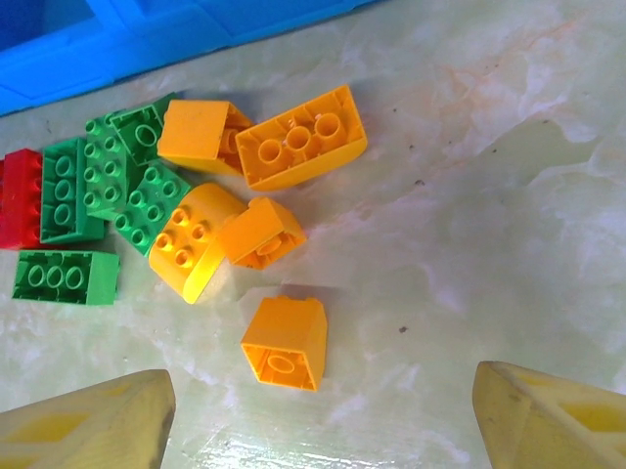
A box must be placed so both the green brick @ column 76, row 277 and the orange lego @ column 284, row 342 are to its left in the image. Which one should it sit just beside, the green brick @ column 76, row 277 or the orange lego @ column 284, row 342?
the orange lego
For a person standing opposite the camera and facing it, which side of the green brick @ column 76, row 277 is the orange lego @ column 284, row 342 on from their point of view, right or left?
left
